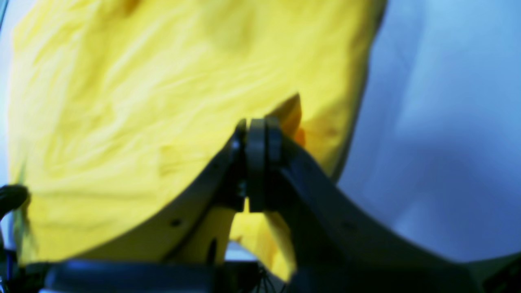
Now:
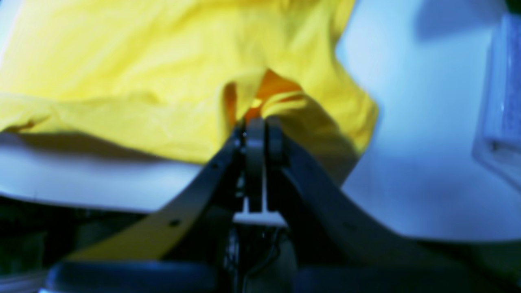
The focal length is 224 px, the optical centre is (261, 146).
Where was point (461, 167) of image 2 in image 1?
out of view
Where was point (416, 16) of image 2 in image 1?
out of view
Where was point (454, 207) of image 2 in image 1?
out of view
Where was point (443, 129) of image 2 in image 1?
out of view
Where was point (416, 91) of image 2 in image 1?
out of view
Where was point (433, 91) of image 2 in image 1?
out of view
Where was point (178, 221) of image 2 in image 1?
on the gripper
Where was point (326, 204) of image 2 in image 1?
on the gripper
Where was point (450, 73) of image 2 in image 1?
out of view
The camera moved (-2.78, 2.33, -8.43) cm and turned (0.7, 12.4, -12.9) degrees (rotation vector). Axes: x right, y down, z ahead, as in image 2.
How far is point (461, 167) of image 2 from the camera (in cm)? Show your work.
Match in image 1: out of view, so can't triangulate
Depth by eye ≈ 22.2 cm
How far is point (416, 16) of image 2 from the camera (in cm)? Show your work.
Match in image 1: out of view, so can't triangulate
Depth by eye ≈ 24.0 cm
